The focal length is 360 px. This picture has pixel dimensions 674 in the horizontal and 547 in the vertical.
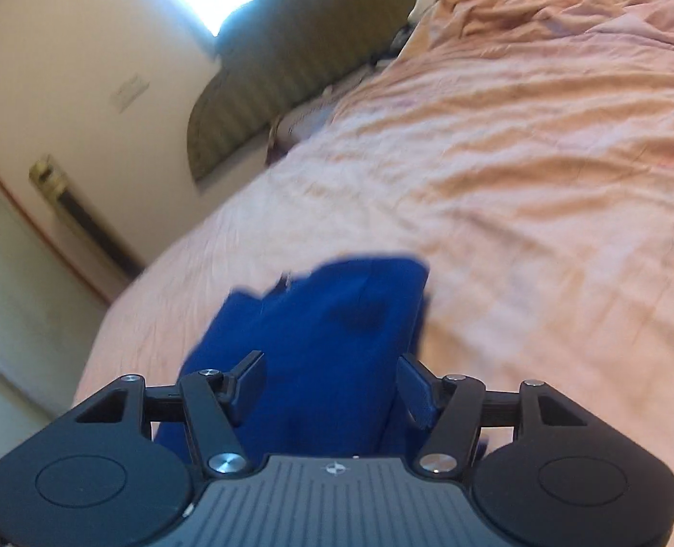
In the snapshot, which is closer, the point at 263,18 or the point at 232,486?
the point at 232,486

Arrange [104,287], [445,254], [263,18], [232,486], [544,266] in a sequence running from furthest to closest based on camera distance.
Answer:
1. [104,287]
2. [263,18]
3. [445,254]
4. [544,266]
5. [232,486]

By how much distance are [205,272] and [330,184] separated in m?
0.231

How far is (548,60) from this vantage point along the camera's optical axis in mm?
390

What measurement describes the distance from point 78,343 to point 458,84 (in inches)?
59.30

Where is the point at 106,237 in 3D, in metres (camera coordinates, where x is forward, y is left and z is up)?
(1.190, 0.901, 0.141)

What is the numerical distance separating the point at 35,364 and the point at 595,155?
143.0 cm

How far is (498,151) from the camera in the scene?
316 mm

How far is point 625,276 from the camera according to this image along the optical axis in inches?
6.29

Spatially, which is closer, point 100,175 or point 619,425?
point 619,425

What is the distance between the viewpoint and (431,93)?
0.536 m

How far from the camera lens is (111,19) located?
3.381 ft

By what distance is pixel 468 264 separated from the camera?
248 mm

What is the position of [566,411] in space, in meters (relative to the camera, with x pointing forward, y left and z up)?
(0.071, -0.057, -0.034)

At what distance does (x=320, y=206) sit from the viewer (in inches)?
18.17

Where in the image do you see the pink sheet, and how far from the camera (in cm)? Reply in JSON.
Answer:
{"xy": [531, 193], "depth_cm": 25.4}

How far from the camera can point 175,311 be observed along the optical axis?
0.485 m

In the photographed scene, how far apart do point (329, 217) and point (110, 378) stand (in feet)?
1.367
